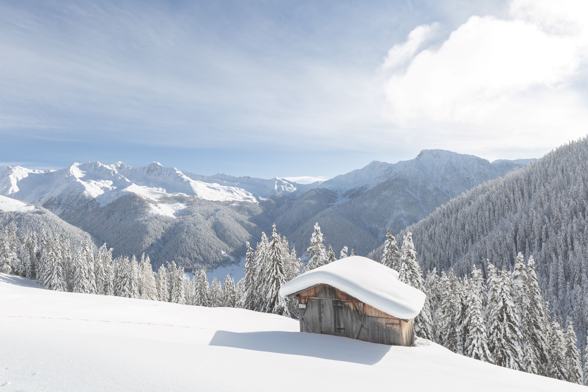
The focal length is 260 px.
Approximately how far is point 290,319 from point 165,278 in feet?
211

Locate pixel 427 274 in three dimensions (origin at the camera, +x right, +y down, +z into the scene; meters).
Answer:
(18.90, 11.17, 37.16)

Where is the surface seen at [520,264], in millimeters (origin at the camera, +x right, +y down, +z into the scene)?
(20982, 6299, 24250)

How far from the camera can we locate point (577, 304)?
2682 inches

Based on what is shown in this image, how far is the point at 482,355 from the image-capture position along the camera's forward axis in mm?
20250

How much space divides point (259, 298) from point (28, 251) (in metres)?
56.4

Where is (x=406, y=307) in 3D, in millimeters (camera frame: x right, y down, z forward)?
(4592, 4538, 10703)

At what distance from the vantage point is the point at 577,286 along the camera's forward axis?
72625mm

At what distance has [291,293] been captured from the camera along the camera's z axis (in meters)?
13.7

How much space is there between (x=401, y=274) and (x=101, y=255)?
5399 cm

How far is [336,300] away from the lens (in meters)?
13.0

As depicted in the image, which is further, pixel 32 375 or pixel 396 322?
pixel 396 322

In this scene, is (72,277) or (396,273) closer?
(396,273)

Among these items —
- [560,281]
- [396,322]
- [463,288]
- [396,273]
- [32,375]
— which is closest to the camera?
[32,375]

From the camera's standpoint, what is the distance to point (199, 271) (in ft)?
153

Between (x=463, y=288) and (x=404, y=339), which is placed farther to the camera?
(x=463, y=288)

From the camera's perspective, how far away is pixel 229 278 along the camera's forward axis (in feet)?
146

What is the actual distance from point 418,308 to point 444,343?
19.3 meters

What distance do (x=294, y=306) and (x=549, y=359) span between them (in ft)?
77.4

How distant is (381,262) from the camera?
97.3 feet

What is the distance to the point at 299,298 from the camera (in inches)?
541

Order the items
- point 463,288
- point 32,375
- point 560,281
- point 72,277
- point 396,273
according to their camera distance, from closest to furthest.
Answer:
point 32,375 → point 396,273 → point 463,288 → point 72,277 → point 560,281

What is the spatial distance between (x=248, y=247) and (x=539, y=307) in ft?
97.8
